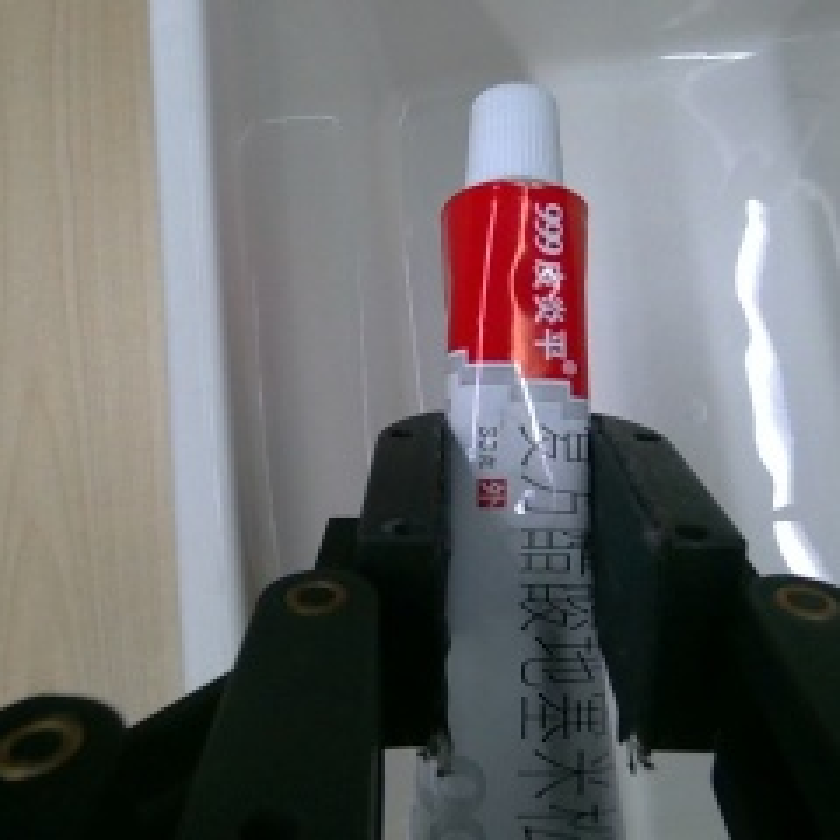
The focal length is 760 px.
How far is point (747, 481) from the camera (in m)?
0.208
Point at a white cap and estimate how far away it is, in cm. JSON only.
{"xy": [516, 113], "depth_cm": 11.2}
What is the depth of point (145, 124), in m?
0.243
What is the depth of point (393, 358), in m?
0.223
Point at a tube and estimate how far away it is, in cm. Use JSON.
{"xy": [519, 782], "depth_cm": 7.7}
